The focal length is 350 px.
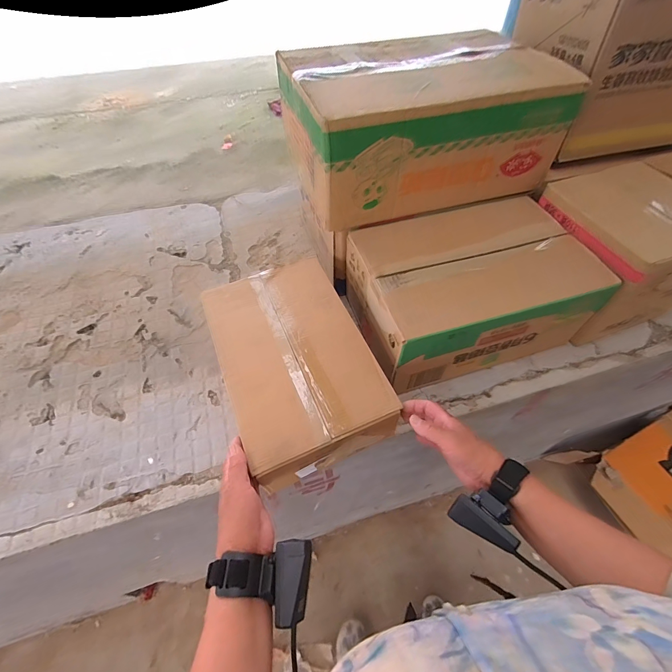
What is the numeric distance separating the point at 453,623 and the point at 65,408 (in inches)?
25.94

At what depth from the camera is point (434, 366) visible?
571mm

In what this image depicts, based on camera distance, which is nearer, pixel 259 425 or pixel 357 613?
pixel 259 425

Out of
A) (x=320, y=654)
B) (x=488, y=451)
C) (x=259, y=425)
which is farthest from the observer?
(x=320, y=654)

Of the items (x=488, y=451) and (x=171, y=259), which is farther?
(x=171, y=259)

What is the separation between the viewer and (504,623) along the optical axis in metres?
0.228

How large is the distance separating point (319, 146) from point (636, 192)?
1.806 ft

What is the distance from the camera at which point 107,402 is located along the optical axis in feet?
2.004

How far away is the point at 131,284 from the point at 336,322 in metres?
0.507

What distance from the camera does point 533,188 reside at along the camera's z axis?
0.675 m

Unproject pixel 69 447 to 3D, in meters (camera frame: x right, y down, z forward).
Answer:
(-0.428, 0.179, 0.564)

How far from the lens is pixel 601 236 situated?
0.563 m

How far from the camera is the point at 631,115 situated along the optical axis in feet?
2.139

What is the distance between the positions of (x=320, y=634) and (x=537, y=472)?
2.876 ft

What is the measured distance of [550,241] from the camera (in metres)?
0.579

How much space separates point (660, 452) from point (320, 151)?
135.1 centimetres

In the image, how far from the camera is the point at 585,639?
201mm

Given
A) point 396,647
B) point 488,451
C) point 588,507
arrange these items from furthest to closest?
point 588,507 → point 488,451 → point 396,647

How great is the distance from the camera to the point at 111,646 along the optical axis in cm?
99.8

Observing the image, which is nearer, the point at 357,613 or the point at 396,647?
the point at 396,647

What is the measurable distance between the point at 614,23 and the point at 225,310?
0.751m

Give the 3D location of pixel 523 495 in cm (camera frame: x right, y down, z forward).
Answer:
(20.0, 17.0, 37.5)

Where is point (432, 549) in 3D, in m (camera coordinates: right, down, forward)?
(0.309, 0.684, 1.121)
